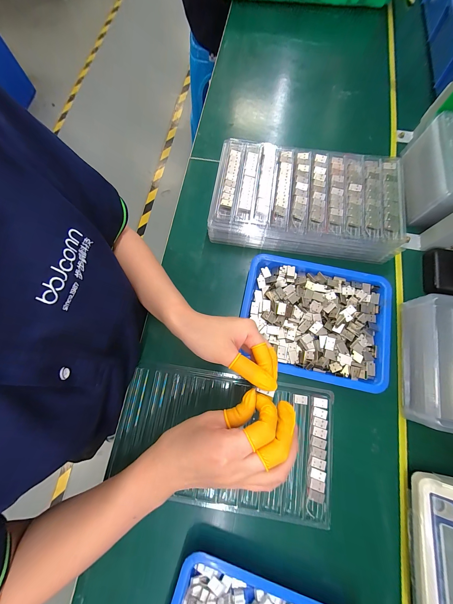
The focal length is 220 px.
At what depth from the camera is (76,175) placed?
0.230m

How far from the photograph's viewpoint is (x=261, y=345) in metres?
0.237

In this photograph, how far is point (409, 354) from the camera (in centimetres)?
31.9

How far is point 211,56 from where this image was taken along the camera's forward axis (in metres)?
0.954

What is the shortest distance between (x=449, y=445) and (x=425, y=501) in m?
0.082

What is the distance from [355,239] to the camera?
0.332 metres

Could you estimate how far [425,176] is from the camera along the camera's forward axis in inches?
16.76

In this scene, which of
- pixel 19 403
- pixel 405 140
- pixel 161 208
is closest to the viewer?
pixel 19 403

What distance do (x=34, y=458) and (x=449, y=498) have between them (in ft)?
1.435

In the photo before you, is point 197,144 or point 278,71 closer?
point 197,144

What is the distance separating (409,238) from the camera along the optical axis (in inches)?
14.84

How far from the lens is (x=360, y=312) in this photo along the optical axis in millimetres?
331

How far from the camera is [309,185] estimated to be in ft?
1.151

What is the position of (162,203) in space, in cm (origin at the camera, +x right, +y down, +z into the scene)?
(-38.3, -58.4, 131.4)

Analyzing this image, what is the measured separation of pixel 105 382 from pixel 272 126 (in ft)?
1.805

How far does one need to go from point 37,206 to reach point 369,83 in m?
0.762

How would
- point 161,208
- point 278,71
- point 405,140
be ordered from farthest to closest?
point 161,208 > point 278,71 > point 405,140

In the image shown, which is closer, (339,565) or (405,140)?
(339,565)

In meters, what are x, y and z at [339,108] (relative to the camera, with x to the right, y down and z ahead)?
(0.251, -0.430, 0.491)

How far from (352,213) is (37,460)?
0.479 metres

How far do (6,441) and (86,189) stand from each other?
0.789 feet

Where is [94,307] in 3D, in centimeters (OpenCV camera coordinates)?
(-13.3, 0.5, 22.4)
